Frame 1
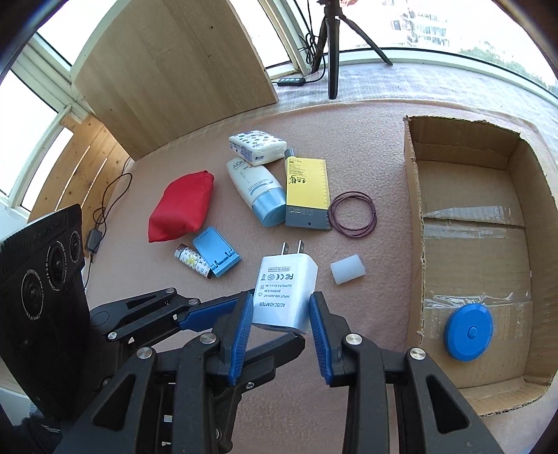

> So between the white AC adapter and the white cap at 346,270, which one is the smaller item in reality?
white cap
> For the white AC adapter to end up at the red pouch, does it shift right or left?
left
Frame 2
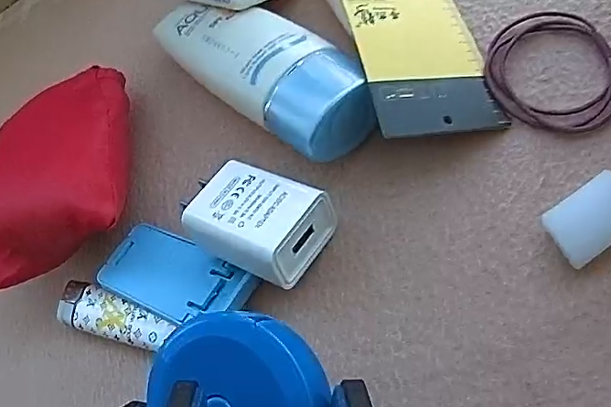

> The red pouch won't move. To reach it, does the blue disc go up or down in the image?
up
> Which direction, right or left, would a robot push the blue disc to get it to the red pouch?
left
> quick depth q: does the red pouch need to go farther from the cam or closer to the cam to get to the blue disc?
closer
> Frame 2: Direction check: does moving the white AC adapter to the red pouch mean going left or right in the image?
left
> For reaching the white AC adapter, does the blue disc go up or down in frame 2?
up
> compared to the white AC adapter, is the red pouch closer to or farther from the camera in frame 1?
farther
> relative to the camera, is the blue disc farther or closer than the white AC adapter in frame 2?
closer
